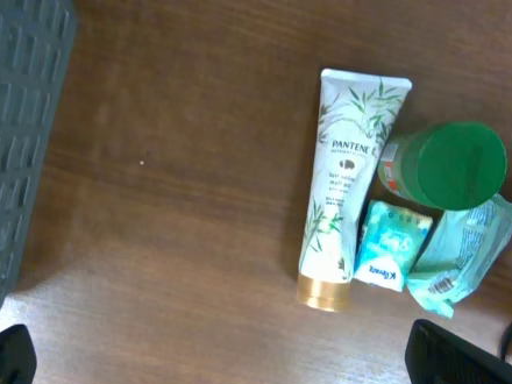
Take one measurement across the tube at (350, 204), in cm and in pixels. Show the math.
Real size ≈ 21.0 cm
Edges: (337, 310), (367, 75)
Apparent size = √((367 − 337)² + (310 − 75)²) = 237 px
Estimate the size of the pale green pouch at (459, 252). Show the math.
Real size ≈ 12.1 cm
Edges: (424, 306), (498, 194)
Apparent size = √((498 − 424)² + (306 − 194)²) = 134 px
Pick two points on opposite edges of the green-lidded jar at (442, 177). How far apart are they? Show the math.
Real size ≈ 6.1 cm
Edges: (442, 125), (442, 208)
Apparent size = 208 − 125 = 83 px
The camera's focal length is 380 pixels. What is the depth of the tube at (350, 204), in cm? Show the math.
Depth = focal length × real size ÷ apparent size = 380 × 21.0 ÷ 237 = 33.7 cm
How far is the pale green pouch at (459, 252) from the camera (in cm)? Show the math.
Depth = focal length × real size ÷ apparent size = 380 × 12.1 ÷ 134 = 34.3 cm
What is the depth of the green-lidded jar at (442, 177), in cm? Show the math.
Depth = focal length × real size ÷ apparent size = 380 × 6.1 ÷ 83 = 27.9 cm
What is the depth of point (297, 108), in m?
0.354
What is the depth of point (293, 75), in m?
0.349
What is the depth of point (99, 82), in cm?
35.8
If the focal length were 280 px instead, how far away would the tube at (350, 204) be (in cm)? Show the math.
Depth = focal length × real size ÷ apparent size = 280 × 21.0 ÷ 237 = 24.8 cm
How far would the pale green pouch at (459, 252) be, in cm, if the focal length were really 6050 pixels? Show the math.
Depth = focal length × real size ÷ apparent size = 6050 × 12.1 ÷ 134 = 546.3 cm
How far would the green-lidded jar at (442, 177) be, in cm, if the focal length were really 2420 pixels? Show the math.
Depth = focal length × real size ÷ apparent size = 2420 × 6.1 ÷ 83 = 177.9 cm
